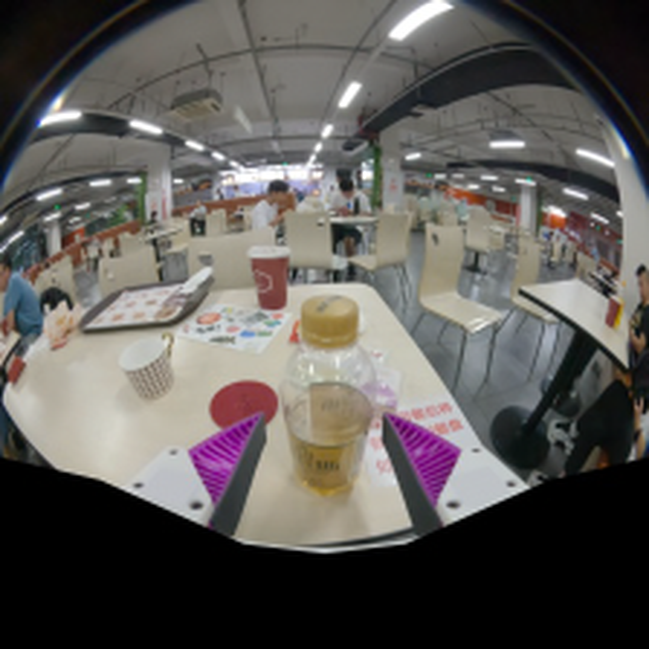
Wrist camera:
Prompt: hey which is further back, pixel (x=244, y=302) or the white patterned cup at (x=146, y=366)
Response: pixel (x=244, y=302)

Prompt: Measure the white patterned cup at (x=146, y=366) to the round red coaster at (x=244, y=404), straight line. [mm]
Response: ~142 mm

Prompt: Camera distance of the round red coaster at (x=244, y=404)? [mm]
Response: ~296 mm

Prompt: How far away does the red cup at (x=270, y=279) sit from the point where this was shot? [mm]
Response: ~496 mm

Prompt: Please tell me the depth of pixel (x=424, y=218) as seen from the camera. [mm]
Response: ~5771 mm

